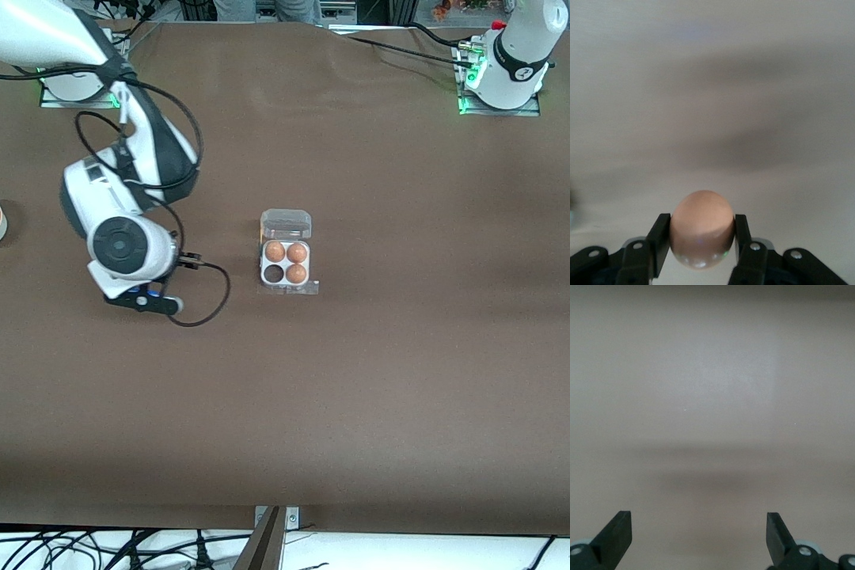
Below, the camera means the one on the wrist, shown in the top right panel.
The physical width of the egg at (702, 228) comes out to 3.8 cm.
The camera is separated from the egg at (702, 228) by 13.0 cm.
